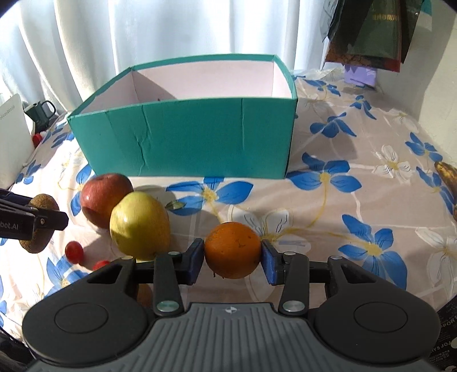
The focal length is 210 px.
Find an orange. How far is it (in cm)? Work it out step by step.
Pixel: (232, 245)
Opposite edges: (204, 250), (261, 250)
Size in pixels = 261 - 204 = 57 px
Physical size ≈ 3.3 cm
Distance = focal length · physical size / size in pixels = 210 · 3.3 / 57 = 12.2 cm
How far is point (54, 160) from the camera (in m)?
0.33
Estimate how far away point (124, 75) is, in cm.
32.3
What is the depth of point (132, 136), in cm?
22.5
